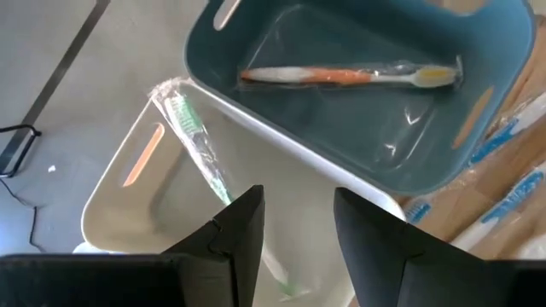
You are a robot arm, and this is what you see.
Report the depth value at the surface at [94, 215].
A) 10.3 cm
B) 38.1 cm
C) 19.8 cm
C)
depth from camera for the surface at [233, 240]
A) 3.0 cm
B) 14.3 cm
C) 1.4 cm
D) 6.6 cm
D)
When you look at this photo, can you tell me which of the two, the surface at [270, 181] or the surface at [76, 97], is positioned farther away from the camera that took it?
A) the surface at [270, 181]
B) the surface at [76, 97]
B)
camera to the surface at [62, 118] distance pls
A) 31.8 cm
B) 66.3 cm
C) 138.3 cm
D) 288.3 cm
C)
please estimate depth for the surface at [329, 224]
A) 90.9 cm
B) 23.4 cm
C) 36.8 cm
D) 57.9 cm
B)
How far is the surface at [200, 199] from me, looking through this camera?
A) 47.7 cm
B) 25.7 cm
B)
